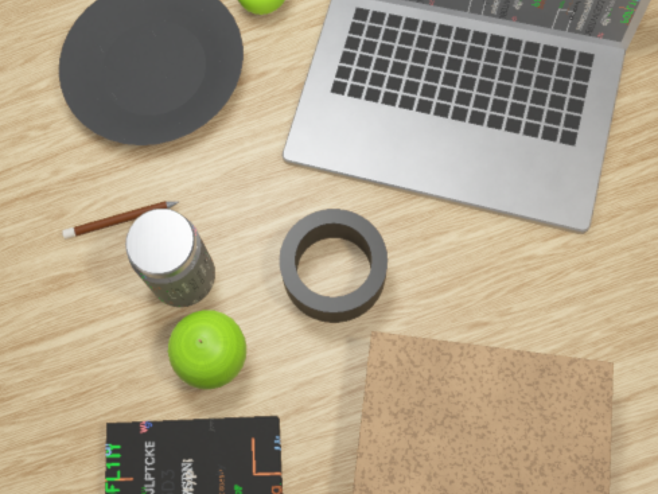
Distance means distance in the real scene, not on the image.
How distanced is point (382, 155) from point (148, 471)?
40.4 cm

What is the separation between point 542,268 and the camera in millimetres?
880

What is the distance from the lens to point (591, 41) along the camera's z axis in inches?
37.05

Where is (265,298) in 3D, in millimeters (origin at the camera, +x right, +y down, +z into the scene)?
(-66, 53, 875)

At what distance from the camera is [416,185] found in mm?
897

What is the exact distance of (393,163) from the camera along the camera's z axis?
905mm

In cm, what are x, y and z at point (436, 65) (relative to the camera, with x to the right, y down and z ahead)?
(11.7, -19.9, 93.8)

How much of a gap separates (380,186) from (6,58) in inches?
18.48

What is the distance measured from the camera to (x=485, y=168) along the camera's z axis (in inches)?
35.47

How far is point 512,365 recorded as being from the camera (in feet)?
2.599

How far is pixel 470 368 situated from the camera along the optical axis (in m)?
0.792

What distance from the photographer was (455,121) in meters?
0.918

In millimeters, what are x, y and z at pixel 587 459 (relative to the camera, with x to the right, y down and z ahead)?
(225, 186, 766)

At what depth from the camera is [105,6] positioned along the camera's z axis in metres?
0.966
